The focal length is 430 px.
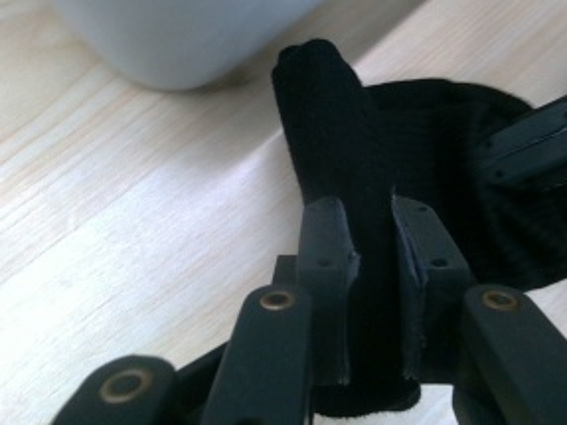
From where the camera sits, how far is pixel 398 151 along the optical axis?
14.9 cm

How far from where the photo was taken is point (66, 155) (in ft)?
0.503

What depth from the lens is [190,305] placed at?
0.151 meters

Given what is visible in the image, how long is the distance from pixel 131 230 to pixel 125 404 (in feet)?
0.345

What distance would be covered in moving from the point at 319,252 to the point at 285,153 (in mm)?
92

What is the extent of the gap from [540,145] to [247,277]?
10.7 cm

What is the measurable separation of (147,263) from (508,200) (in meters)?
0.125

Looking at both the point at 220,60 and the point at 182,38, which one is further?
the point at 220,60

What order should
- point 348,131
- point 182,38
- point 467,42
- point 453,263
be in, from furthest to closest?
point 467,42, point 182,38, point 348,131, point 453,263

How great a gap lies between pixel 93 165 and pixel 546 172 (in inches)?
5.95

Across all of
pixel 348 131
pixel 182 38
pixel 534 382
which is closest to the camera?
pixel 534 382

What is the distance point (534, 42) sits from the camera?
0.185m

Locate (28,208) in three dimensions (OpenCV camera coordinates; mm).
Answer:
(-84, -1, 149)

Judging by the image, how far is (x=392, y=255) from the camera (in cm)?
9.1

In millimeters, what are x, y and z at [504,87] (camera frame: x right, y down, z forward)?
(98, -55, 180)

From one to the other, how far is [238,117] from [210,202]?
0.034 metres

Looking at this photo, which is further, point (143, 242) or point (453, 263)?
point (143, 242)

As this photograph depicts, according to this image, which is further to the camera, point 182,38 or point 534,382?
point 182,38

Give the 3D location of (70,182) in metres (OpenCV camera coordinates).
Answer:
(-0.072, -0.010, 0.152)

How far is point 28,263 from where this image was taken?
0.147 meters

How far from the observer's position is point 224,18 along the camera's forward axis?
0.119 m

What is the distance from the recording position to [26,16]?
15.8 cm

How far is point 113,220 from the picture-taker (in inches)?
5.99
